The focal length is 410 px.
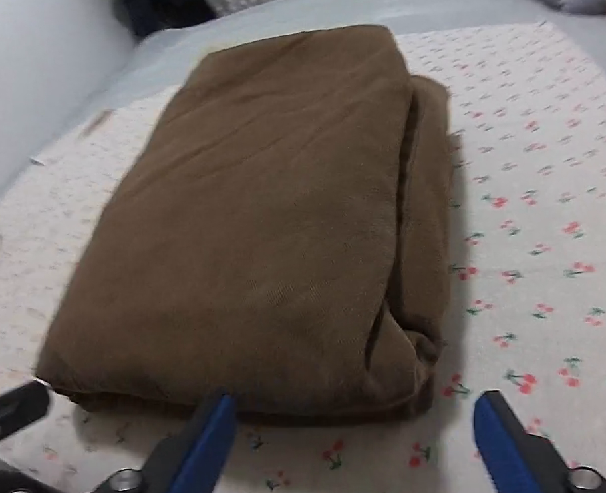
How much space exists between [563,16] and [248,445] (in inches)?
32.87

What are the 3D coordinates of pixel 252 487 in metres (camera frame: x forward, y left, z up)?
(0.193, 0.031, -0.128)

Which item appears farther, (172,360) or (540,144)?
(540,144)

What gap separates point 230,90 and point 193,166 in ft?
0.32

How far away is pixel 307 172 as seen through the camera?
0.695ft

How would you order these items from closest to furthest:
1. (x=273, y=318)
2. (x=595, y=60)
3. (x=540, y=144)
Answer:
(x=273, y=318) → (x=540, y=144) → (x=595, y=60)

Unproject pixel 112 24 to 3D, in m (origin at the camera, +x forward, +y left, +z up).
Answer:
(2.018, 1.184, 1.345)

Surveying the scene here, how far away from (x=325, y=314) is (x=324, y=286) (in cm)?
1.3

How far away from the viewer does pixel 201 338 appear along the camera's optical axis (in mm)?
171

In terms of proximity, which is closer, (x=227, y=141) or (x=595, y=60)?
(x=227, y=141)

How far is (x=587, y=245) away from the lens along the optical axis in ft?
0.74

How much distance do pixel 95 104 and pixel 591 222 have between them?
1253 millimetres

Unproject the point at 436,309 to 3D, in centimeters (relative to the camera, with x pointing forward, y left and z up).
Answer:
(17.8, -6.0, -2.8)

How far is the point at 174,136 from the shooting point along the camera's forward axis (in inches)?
11.58

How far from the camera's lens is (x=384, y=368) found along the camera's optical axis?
5.58 inches

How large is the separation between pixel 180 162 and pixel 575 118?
14.16 inches

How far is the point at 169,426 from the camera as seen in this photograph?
0.703 ft

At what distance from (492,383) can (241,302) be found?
0.443ft

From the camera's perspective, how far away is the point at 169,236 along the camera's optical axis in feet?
0.71

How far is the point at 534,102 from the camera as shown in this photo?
368mm

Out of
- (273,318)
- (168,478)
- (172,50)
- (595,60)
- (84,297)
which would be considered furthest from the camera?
(172,50)

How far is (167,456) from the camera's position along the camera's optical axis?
0.08 m

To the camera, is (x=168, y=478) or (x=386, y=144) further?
(x=386, y=144)
